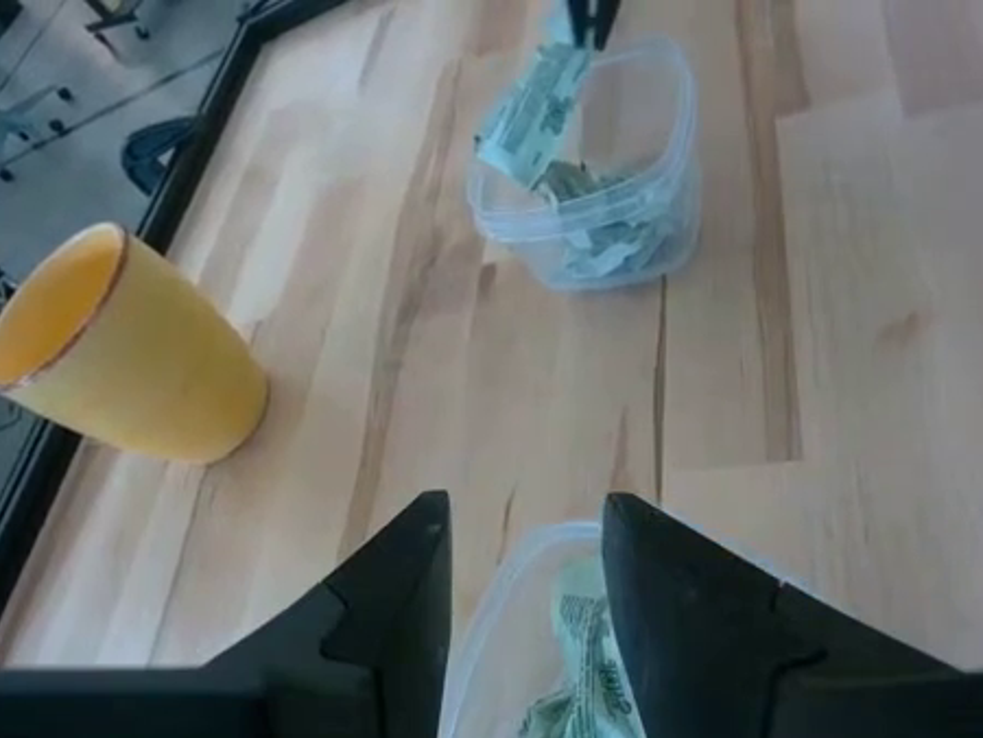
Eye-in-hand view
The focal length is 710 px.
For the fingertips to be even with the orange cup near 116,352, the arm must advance 6.9 in.
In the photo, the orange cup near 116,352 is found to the left of the gripper.
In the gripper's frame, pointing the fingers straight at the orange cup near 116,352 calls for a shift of 5.9 in to the left and 0.9 in down.
